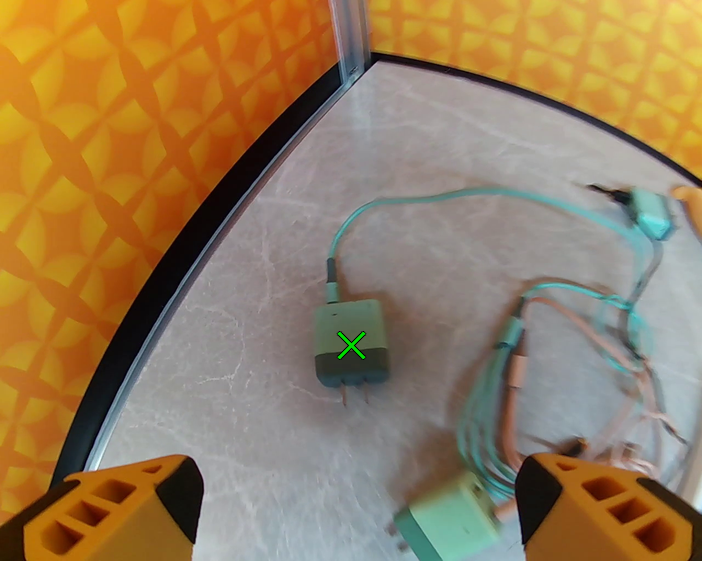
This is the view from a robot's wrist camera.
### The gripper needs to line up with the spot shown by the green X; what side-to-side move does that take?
1.2 centimeters right

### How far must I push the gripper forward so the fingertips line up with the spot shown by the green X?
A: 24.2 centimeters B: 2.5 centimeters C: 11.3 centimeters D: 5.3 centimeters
C

